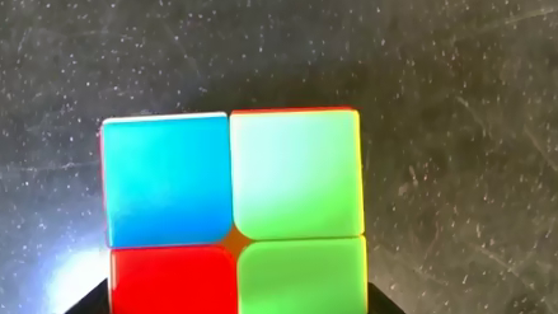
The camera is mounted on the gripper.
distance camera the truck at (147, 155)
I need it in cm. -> Not in view.
Give the pixel coordinates of a cube. -> (231, 238)
How far does the spot at pixel (151, 40) lie from the point of view of this shot (cm)? -> 12.7
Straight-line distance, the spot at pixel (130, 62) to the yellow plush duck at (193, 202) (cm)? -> Yellow plush duck not visible.
